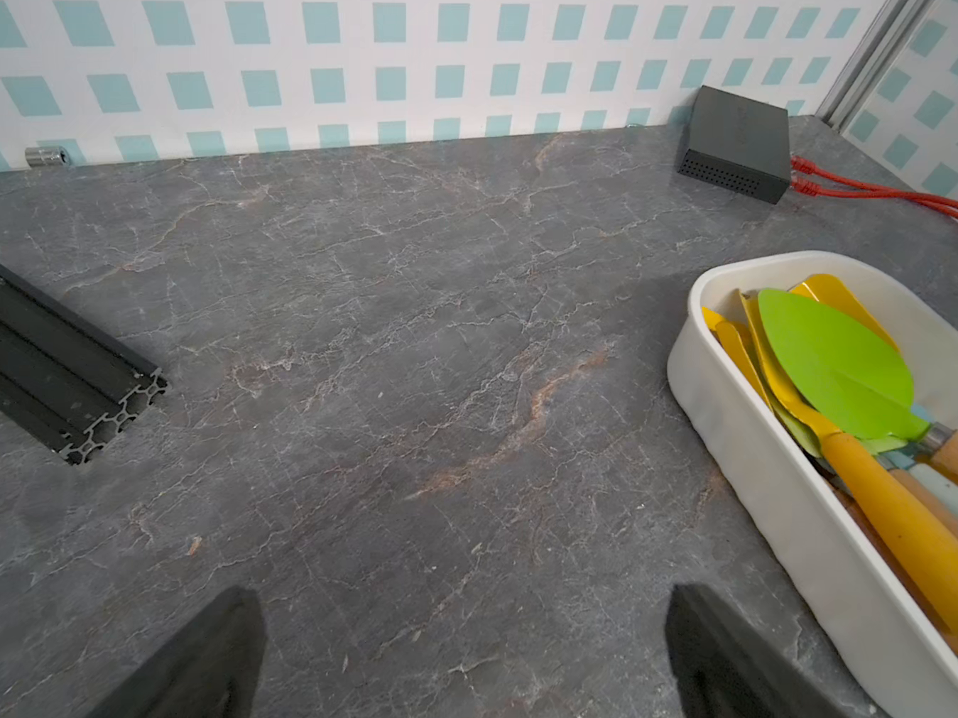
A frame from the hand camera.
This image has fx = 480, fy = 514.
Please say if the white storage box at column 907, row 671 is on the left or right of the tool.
right

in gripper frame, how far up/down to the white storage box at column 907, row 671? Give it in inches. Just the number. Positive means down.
4.7

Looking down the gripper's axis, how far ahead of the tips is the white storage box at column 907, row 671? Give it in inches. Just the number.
2.3

